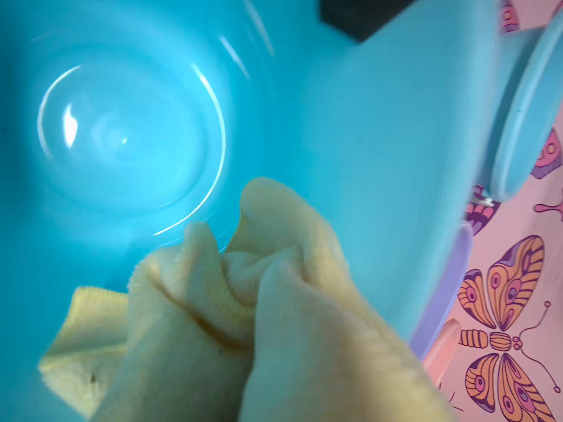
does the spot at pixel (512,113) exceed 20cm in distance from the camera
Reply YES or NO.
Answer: YES.
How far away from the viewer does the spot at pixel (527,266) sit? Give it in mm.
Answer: 431mm.
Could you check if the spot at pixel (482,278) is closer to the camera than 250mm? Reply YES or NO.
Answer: NO.
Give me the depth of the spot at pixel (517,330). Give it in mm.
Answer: 443mm.
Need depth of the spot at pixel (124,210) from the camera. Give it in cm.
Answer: 13.8cm.
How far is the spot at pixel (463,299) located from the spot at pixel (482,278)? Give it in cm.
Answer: 5.9cm.
